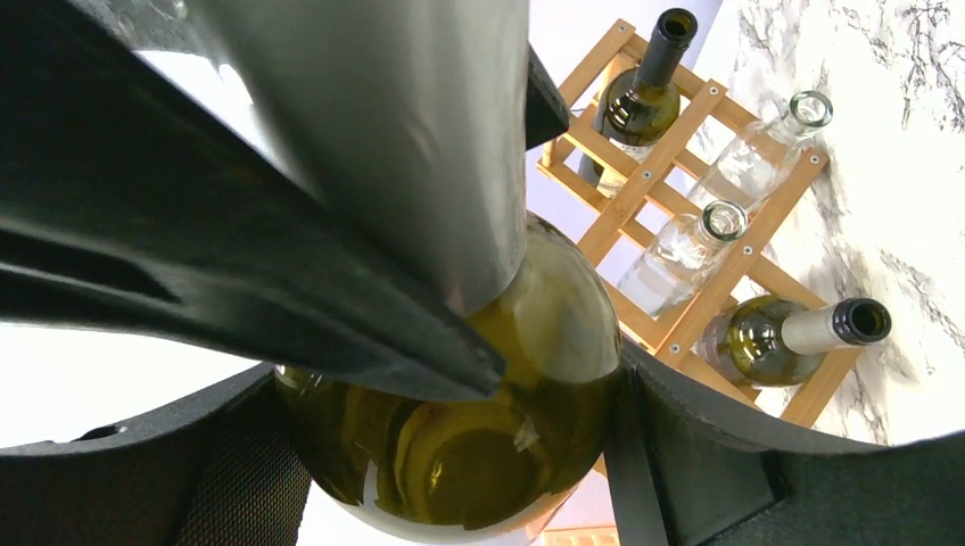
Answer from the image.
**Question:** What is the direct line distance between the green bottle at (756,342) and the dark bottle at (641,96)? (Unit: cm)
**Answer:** ~22.6 cm

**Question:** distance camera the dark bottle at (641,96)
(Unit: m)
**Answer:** ~0.427 m

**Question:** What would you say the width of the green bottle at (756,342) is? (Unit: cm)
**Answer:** ~6.4 cm

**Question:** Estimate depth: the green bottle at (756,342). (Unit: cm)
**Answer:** ~37.9 cm

